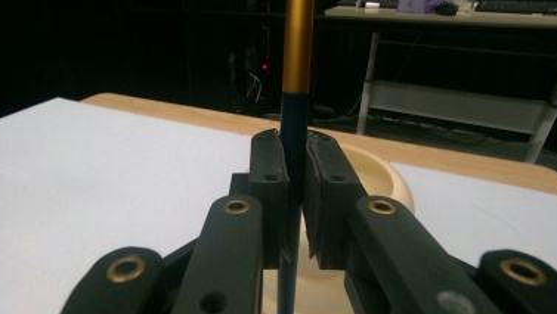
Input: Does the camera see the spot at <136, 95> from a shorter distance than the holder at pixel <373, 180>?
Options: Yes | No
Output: No
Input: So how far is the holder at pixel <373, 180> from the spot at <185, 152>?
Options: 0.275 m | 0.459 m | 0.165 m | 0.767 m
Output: 0.275 m
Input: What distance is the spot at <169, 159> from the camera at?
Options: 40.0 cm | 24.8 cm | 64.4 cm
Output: 40.0 cm
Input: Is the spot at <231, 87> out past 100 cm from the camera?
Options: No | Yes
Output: Yes
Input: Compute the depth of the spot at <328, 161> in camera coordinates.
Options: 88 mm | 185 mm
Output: 88 mm
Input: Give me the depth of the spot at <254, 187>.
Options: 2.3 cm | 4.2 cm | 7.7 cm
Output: 7.7 cm
